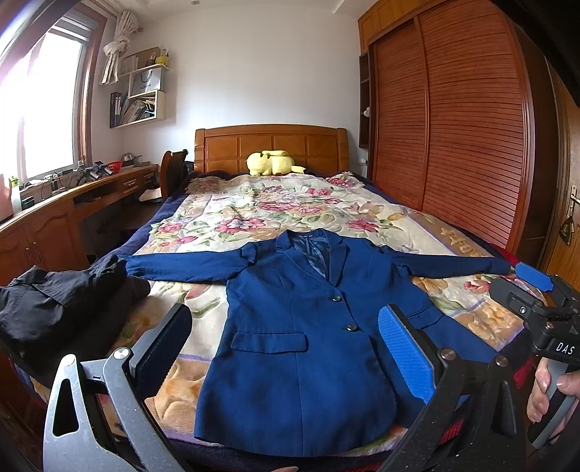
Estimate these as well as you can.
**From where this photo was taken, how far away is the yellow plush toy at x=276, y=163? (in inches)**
Roughly 66.8 inches

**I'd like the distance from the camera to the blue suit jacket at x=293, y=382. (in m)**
Roughly 0.277 meters

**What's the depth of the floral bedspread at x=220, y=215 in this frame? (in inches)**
Roughly 40.9 inches

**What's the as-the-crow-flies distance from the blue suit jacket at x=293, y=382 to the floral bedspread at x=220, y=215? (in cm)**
Roughly 89.1 centimeters

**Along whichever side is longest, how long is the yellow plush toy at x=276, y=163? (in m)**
Roughly 0.376 meters

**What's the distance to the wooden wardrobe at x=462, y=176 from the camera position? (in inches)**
Roughly 31.3 inches

